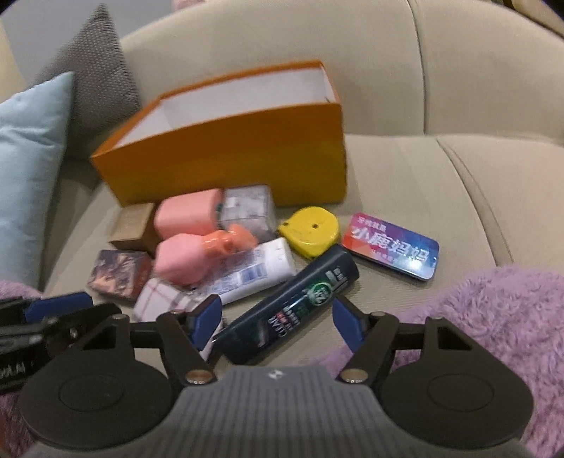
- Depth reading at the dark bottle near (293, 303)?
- 22.0 cm
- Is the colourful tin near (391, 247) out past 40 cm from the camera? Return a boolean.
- false
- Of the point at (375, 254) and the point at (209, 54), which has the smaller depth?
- the point at (375, 254)
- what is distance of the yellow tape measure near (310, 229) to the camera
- 28.2 cm
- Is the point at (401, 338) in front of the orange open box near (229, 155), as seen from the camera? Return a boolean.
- true
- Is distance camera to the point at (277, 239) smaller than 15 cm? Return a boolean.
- false
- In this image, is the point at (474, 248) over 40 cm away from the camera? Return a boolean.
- false
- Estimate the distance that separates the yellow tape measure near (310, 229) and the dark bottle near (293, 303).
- 9.2 cm
